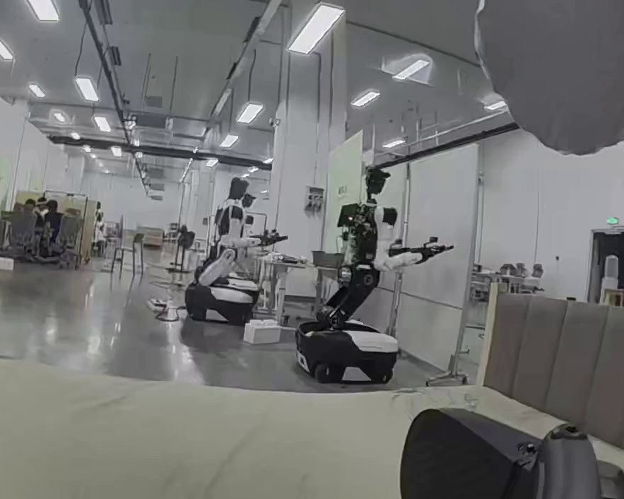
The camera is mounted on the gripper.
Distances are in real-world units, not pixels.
Q: Measure how far the spot at <87, 78> and the spot at <461, 6> are from each other.
A: 697 cm
Q: If you stretched a string from the spot at <343, 186> straight to the spot at <34, 366>, how long would it be?
A: 380 cm
Q: What's the distance to the spot at <87, 78> from the camera position?
A: 622 cm
Q: How far from the spot at <364, 271> is the spot at <356, 17>?
A: 590 cm
Q: Is the spot at <343, 186> nearer to the camera than the spot at <356, 17>, or the other way round?
A: the spot at <343, 186>
Q: Tell which is farther away: the spot at <475, 169> or the spot at <461, 6>.
A: the spot at <461, 6>
